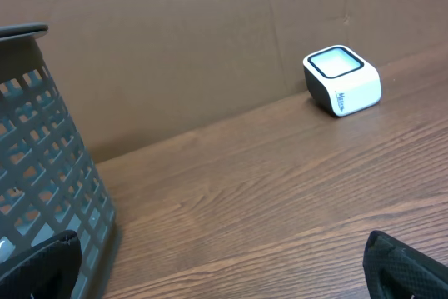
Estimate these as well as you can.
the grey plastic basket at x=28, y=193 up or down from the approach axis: down
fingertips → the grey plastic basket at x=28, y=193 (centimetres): 20
